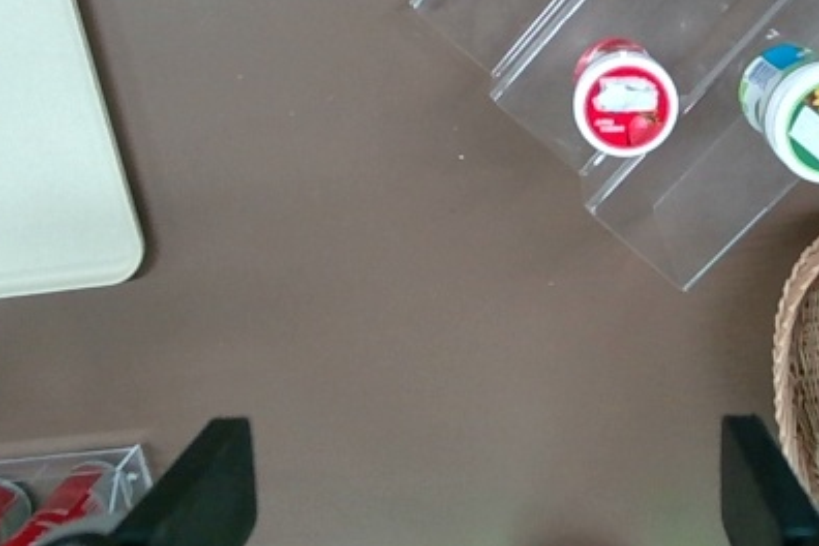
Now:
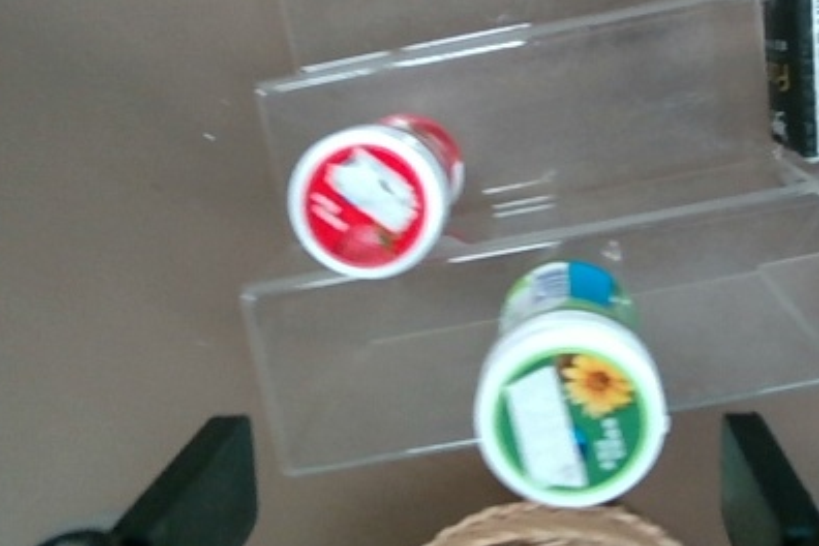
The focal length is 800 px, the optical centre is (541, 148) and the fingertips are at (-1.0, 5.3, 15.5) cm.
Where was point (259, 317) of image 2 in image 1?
[604, 217]
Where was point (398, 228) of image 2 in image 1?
[653, 106]
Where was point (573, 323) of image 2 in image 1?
[798, 77]
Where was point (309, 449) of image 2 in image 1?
[684, 269]
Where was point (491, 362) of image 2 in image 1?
[770, 128]
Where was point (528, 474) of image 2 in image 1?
out of view
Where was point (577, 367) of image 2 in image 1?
out of view
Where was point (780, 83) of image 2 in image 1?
out of view
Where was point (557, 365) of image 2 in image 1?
[808, 102]
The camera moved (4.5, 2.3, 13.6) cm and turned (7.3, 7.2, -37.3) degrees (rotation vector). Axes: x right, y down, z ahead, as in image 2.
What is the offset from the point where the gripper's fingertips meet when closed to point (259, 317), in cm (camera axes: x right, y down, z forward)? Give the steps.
Same point in image 1: (604, 217)
Lens distortion: small
Corrected for the turn = (604, 217) rotated by (-7.3, -7.2, 37.3) degrees = (422, 307)
Disparity in x = 422 - 259 = 163 px
Pixels from centre = 422 - 541 = -119 px
Depth = (focal length * move right - pixels from centre * move ahead) / disparity = (800 * 4.5 - (-119) * 13.6) / 163 = (3600 - (-1618.4)) / 163 = 5218.4 / 163 = 32.0 cm
Right of the camera = (x - centre x) * depth / focal length = (259 - 541) * 32.0 / 800 = -11.3 cm
Down from the camera = (y - centre y) * depth / focal length = (317 - 148) * 32.0 / 800 = 6.8 cm
From the fingertips = (right, down, depth) - fingertips = (-11.3, 6.8, 32.0) - (-1.0, 5.3, 15.5) = (-10.3, 1.5, 16.5) cm
Between the fingers? no
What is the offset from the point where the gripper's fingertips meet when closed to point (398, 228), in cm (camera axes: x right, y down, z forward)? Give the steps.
Same point in image 1: (653, 106)
Lens distortion: small
Corrected for the turn = (653, 106) rotated by (-7.3, -7.2, 37.3) degrees = (529, 246)
Disparity in x = 529 - 398 = 131 px
Pixels from centre = 529 - 541 = -12 px
Depth = (focal length * move right - pixels from centre * move ahead) / disparity = (800 * 4.5 - (-12) * 13.6) / 131 = (3600 - (-163.2)) / 131 = 3763.2 / 131 = 28.7 cm
Right of the camera = (x - centre x) * depth / focal length = (398 - 541) * 28.7 / 800 = -5.1 cm
Down from the camera = (y - centre y) * depth / focal length = (228 - 148) * 28.7 / 800 = 2.9 cm
From the fingertips = (right, down, depth) - fingertips = (-5.1, 2.9, 28.7) - (-1.0, 5.3, 15.5) = (-4.1, -2.4, 13.2) cm
Between the fingers? no
